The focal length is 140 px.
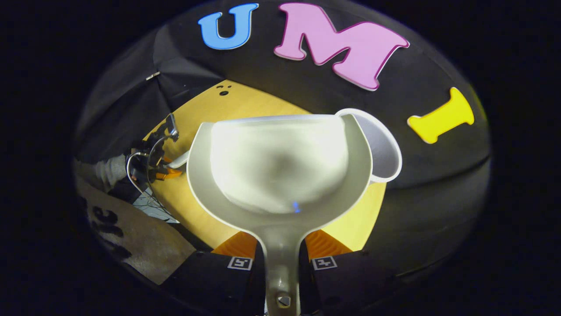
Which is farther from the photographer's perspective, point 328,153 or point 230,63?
point 230,63

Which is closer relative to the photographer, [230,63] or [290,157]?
[290,157]

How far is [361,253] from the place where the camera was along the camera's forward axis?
63 mm

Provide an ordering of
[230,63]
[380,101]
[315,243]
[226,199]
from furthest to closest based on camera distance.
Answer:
[230,63], [380,101], [226,199], [315,243]

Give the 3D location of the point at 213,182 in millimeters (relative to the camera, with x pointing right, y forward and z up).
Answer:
(-83, 157, -29)

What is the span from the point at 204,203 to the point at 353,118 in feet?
0.674

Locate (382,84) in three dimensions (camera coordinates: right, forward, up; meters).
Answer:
(0.290, 0.262, 0.252)

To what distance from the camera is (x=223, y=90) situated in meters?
0.608

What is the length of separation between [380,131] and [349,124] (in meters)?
0.269

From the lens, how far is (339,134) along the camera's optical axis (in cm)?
16.9

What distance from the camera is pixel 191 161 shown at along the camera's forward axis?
0.139 meters

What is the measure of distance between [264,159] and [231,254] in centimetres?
12.6

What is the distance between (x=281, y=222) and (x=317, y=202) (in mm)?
48

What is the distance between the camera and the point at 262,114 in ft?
1.865

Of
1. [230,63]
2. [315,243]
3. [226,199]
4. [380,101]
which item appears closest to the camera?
[315,243]

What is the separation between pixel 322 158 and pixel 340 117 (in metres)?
0.069

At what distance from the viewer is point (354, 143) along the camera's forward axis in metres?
0.156

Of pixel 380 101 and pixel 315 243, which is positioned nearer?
pixel 315 243

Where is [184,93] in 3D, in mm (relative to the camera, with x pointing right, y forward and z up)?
(-563, 573, 448)

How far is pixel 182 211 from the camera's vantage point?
1.148 ft

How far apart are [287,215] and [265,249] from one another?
0.060 m

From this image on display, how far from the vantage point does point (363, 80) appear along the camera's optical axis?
0.290 meters

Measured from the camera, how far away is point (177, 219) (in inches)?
13.10
